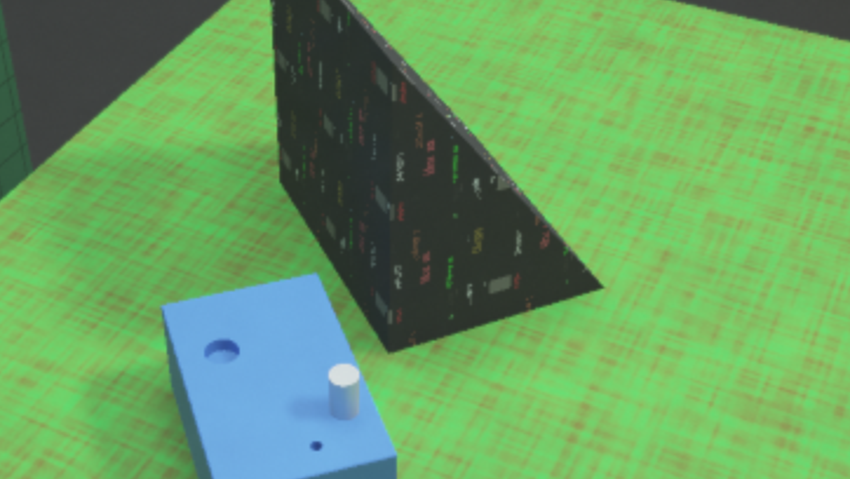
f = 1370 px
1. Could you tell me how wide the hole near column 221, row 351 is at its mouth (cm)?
1.4 cm
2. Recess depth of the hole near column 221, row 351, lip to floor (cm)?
0.6 cm
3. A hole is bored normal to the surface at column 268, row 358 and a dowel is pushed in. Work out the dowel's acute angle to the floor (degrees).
90 degrees
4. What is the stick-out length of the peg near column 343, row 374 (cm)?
1.8 cm
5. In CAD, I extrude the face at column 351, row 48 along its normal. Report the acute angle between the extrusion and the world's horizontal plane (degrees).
0 degrees
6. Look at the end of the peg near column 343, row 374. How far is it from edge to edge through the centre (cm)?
1.1 cm
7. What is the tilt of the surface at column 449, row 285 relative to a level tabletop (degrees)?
90 degrees
